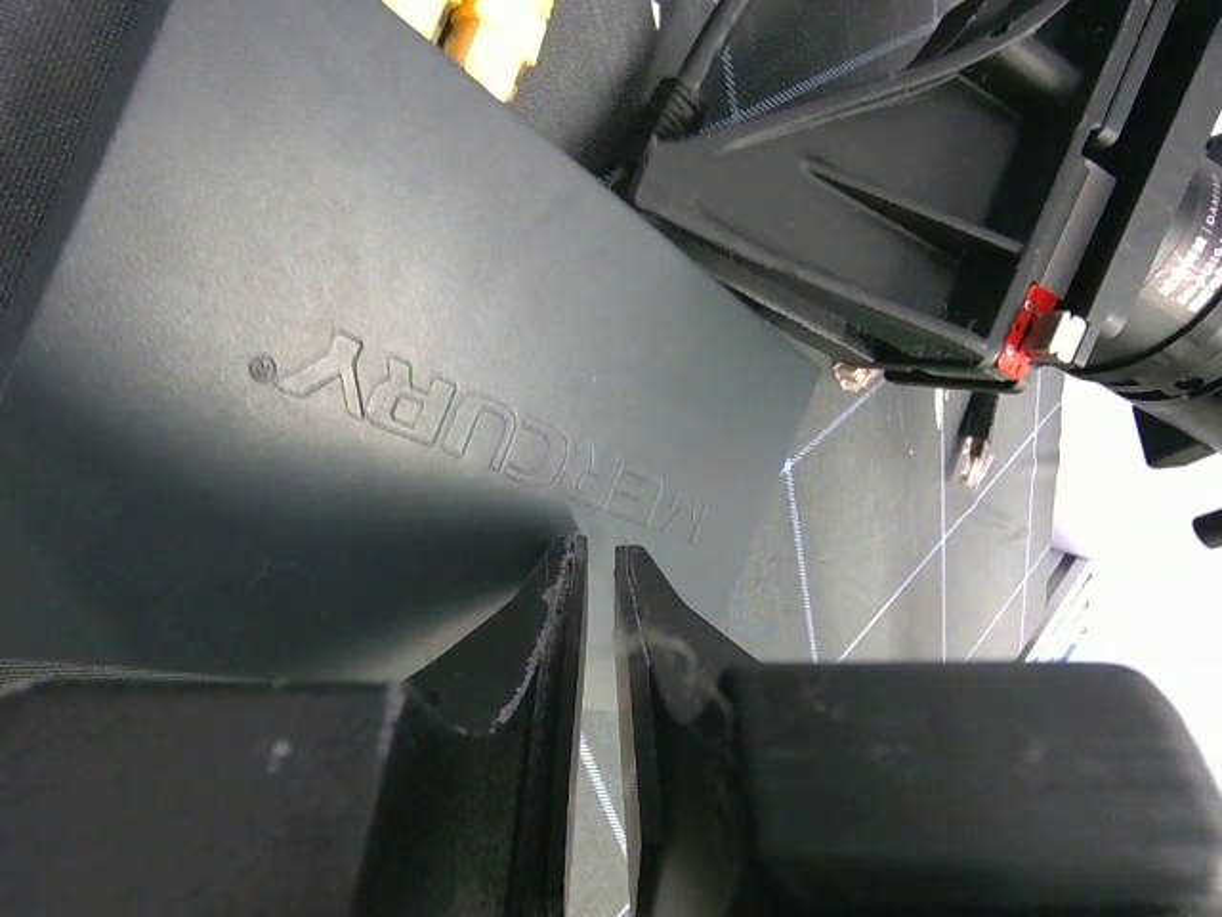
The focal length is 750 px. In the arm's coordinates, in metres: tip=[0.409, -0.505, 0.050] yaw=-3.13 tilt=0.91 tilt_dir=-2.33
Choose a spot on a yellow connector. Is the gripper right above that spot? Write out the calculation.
Yellow connector: pixel (489, 37)
Going straight down, the gripper lands at: (578, 546)
Offset right in the picture: about -0.015 m
Offset up in the picture: about 0.091 m
Picture right, in the arm's axes = (cos(yaw), sin(yaw)) = (cos(-3.13), sin(-3.13)) = (-1.000, -0.012)
Picture up, in the arm's axes = (-sin(yaw), cos(yaw)) = (0.012, -1.000)
Move = offset right * picture right + offset up * picture up = -0.015 * (-1.000, -0.012) + 0.091 * (0.012, -1.000) = (0.016, -0.091) m
Goal = tip + move = (0.409, -0.505) + (0.016, -0.091) = (0.425, -0.596) m
Length of the move = sqrt(0.016^2 + (-0.091)^2) = 0.092 m
Lined up (within 0.02 m)? 0.092 >= 0.02, so no
